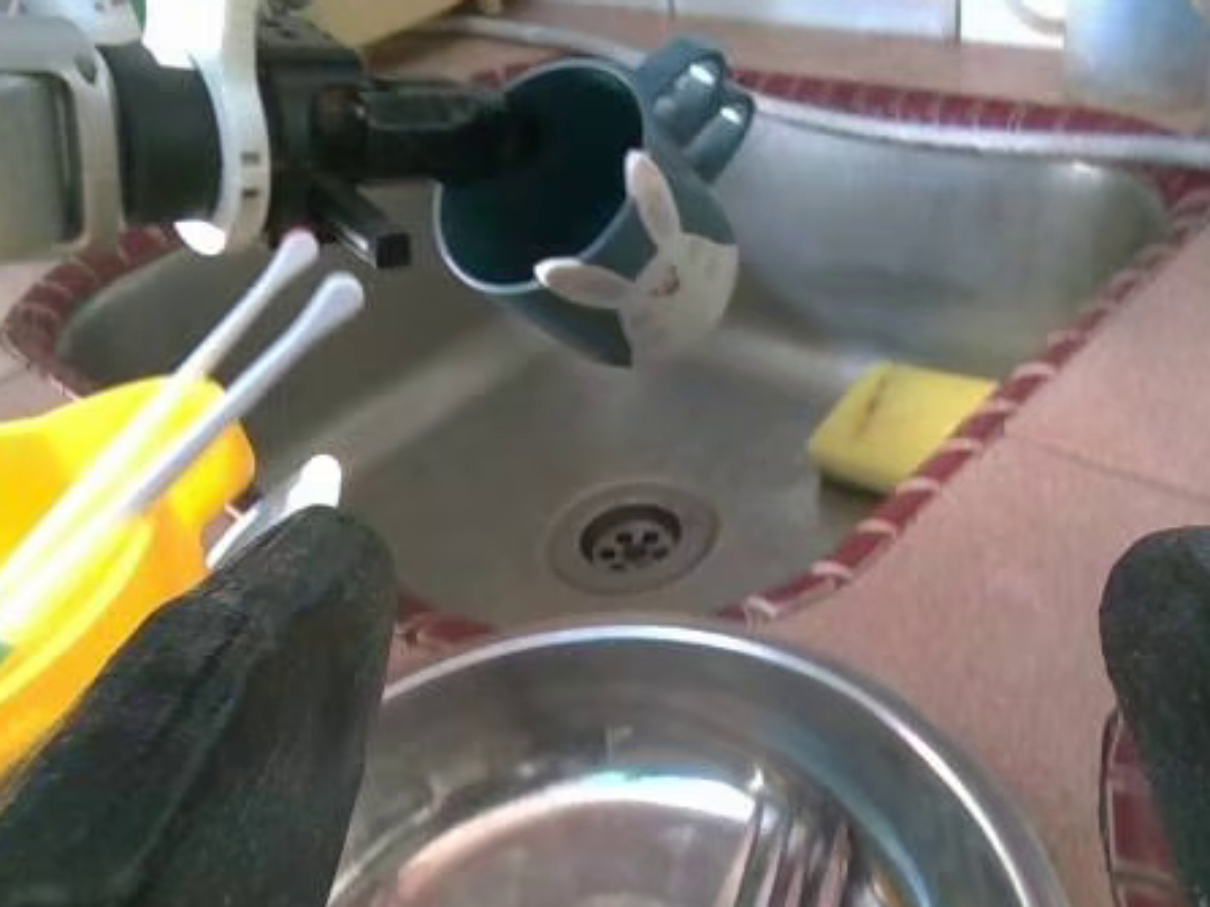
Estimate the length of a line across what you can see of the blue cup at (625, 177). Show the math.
Actual span ≈ 10.4 cm
Endpoints: (538, 323), (704, 47)
Span in pixels = √((704 - 538)² + (323 - 47)²) = 322 px
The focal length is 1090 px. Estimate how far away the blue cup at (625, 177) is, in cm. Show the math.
Depth = focal length · actual span / span in pixels = 1090 · 10.4 / 322 = 35.2 cm
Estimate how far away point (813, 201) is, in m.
0.52
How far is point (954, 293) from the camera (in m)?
0.49
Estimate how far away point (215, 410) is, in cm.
19.2
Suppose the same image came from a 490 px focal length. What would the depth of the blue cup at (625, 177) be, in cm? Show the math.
Depth = focal length · actual span / span in pixels = 490 · 10.4 / 322 = 15.8 cm
